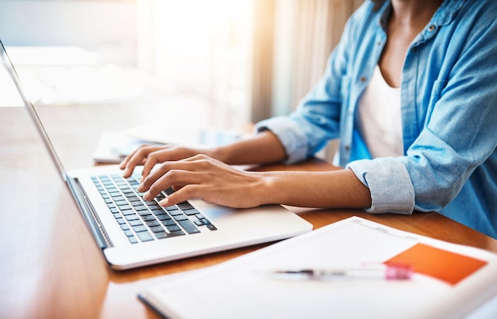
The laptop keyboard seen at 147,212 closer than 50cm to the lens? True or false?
false
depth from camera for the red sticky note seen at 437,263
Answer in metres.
0.763m
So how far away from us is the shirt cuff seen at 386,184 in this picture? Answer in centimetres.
97.7cm
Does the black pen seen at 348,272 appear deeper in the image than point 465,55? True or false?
false
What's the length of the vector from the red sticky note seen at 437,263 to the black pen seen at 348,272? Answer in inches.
3.8in
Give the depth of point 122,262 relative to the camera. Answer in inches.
31.5in
